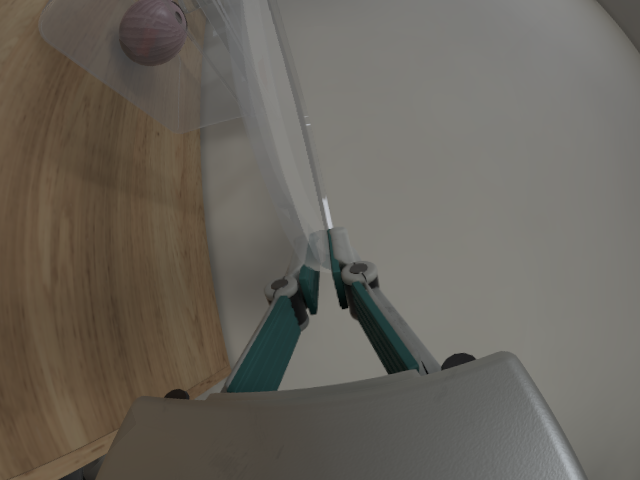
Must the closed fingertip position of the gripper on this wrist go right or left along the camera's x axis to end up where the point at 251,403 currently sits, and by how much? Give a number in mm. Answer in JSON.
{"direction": "left", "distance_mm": 17}

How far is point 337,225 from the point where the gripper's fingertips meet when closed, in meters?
0.305

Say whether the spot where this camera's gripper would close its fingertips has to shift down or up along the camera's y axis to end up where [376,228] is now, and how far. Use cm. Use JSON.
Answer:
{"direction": "up", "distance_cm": 3.1}

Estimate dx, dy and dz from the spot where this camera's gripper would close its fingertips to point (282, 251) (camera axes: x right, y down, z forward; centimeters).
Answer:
(-6.9, 0.9, 30.7)

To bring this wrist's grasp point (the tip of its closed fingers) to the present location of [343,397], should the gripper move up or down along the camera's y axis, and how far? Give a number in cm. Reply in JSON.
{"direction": "down", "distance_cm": 2.0}

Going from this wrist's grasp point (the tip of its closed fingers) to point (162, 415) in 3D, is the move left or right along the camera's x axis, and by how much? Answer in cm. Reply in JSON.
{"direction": "left", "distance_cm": 4.0}

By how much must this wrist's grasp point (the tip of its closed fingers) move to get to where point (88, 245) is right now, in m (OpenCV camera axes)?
(-0.246, -0.005, 0.041)

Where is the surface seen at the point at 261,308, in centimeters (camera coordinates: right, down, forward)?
(-10.5, 12.2, 46.8)

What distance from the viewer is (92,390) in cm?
16.6

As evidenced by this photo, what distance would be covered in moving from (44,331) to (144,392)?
0.142 meters

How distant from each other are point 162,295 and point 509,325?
22.93 inches

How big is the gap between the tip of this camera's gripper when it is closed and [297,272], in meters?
0.037

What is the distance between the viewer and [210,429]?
0.043 m

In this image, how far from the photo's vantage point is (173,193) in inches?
15.96

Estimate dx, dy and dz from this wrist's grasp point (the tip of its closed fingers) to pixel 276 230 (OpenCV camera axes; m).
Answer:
(-0.081, -0.028, 0.314)

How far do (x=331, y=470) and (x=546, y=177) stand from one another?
0.652 meters

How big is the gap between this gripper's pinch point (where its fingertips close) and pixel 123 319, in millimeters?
248

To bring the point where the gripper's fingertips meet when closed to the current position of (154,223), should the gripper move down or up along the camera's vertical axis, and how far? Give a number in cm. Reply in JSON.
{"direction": "up", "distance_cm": 3.5}

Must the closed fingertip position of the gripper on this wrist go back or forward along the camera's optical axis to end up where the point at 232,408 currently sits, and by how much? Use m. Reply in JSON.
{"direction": "back", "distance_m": 0.124}

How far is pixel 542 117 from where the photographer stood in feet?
1.478
